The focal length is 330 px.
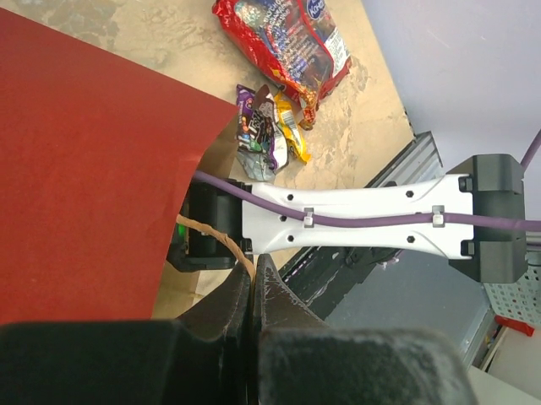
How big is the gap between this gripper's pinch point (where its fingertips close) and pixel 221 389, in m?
0.092

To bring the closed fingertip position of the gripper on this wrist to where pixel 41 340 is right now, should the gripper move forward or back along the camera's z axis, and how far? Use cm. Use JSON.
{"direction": "back", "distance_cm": 11.6}

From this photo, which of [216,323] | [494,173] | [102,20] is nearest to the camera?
[216,323]

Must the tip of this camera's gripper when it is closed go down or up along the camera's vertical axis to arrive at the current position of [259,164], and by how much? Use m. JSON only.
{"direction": "up", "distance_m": 0.086}

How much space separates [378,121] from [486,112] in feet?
0.737

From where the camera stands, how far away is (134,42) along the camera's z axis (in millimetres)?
419

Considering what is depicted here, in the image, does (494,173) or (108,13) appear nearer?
(494,173)

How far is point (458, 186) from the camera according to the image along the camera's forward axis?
0.776 feet

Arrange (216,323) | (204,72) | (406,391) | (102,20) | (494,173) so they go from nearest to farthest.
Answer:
(406,391) < (216,323) < (494,173) < (102,20) < (204,72)

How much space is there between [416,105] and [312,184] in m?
0.388

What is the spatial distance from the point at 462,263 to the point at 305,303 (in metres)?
0.350

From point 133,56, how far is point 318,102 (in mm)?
284

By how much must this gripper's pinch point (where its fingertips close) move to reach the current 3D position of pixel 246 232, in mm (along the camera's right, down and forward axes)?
(-16, -2, 132)

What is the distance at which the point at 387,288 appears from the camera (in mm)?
683

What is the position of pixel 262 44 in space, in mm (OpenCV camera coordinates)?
(-17, -226, 459)

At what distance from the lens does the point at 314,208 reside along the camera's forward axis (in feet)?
0.869

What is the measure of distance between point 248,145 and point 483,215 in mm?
318

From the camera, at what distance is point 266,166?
0.503m

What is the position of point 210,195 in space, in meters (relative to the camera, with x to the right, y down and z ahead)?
(-0.056, -0.009, 0.290)

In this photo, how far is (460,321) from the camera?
849 mm

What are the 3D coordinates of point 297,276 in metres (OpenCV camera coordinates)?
(0.038, 0.120, 0.554)

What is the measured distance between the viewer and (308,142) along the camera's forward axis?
1.907 ft

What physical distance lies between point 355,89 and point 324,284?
1.278 feet

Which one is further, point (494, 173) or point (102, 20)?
point (102, 20)

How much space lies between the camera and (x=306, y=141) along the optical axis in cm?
57.9

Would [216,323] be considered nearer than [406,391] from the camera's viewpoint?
No

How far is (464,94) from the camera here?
0.690 meters
